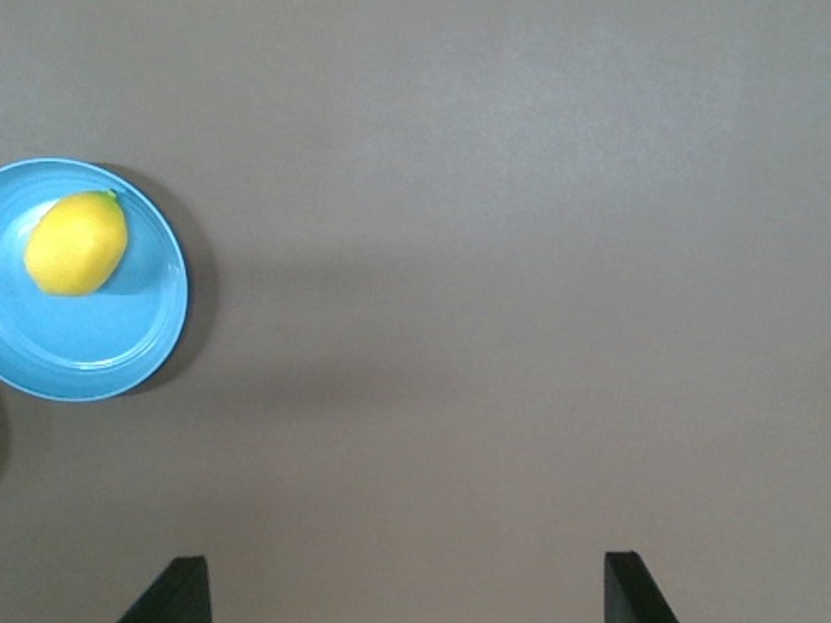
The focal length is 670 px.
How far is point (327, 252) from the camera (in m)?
0.571
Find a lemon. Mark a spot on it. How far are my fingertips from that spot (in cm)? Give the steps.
Where the fingertips would meet: pixel (409, 563), depth ~ 16.4 cm
Lemon: pixel (77, 245), depth ~ 50.4 cm
Forward = object depth - fingertip depth = 50.4 - 16.4 = 34.0 cm
Right of the fingertips ~ -27.4 cm
Down from the fingertips ~ -11.5 cm
Distance = sqrt(forward**2 + right**2 + down**2) = sqrt(34.0**2 + (-27.4)**2 + (-11.5)**2) = 45.2 cm
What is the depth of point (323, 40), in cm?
53.9
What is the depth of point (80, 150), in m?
0.551
